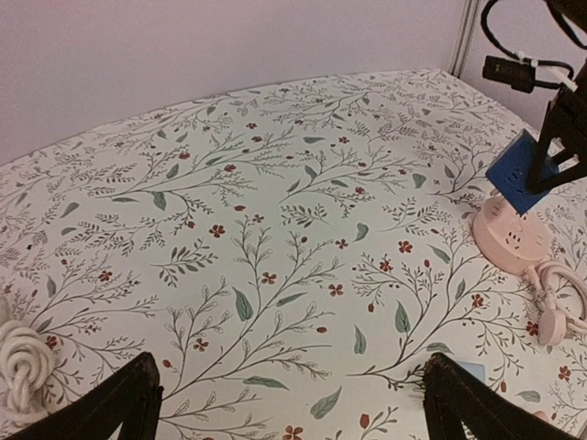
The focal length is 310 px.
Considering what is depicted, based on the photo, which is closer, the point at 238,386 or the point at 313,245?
the point at 238,386

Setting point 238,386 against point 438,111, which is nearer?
point 238,386

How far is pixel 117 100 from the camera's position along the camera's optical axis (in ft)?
1.52

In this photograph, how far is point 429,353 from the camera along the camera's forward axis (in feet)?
0.77

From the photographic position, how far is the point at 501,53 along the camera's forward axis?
612mm

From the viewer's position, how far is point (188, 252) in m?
0.30

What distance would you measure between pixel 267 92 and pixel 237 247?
36.1 centimetres

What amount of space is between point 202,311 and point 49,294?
0.17 metres

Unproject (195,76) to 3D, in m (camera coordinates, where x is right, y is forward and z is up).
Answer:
(-0.170, 0.506, 0.248)

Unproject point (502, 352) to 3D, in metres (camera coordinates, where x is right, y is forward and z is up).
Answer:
(0.198, 0.227, -0.128)

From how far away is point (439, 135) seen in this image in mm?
478

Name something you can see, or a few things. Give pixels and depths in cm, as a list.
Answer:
- socket [509, 240]: 28.5 cm
- plug [515, 170]: 24.9 cm

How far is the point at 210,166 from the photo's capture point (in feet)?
1.30

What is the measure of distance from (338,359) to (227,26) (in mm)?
522

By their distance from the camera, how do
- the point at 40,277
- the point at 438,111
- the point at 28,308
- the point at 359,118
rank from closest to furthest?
1. the point at 28,308
2. the point at 40,277
3. the point at 359,118
4. the point at 438,111

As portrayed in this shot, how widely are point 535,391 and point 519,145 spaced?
0.768ft

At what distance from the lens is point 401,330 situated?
25.0 cm

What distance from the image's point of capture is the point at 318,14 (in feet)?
1.69
